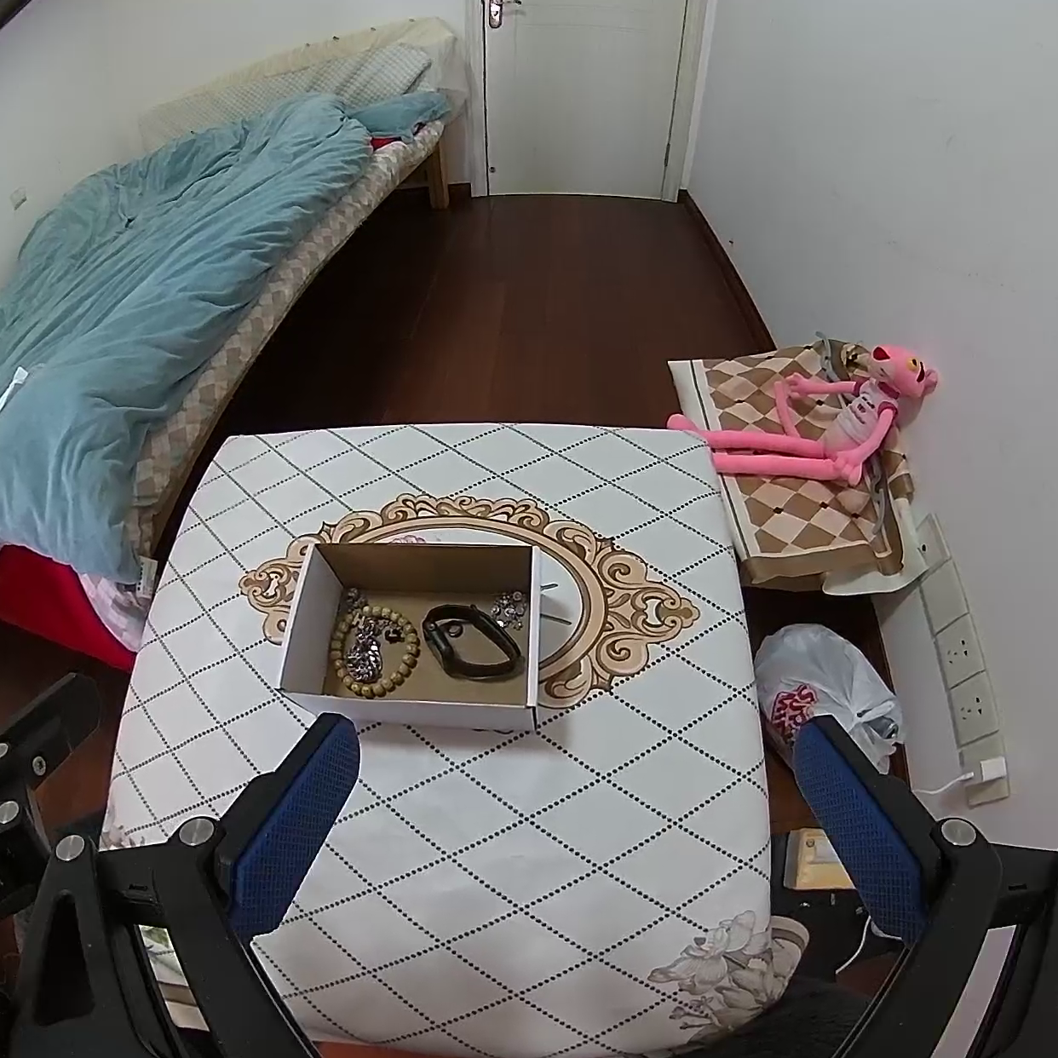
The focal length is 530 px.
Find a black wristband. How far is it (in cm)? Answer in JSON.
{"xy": [482, 672], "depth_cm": 38.2}
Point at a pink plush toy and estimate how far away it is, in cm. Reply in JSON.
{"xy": [775, 457], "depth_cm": 80.4}
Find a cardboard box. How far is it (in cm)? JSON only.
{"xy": [411, 579], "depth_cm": 41.0}
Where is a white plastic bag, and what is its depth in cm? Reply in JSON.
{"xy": [808, 672], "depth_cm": 72.8}
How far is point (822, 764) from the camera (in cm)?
9.5
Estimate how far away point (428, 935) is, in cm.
29.1
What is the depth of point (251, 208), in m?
0.656
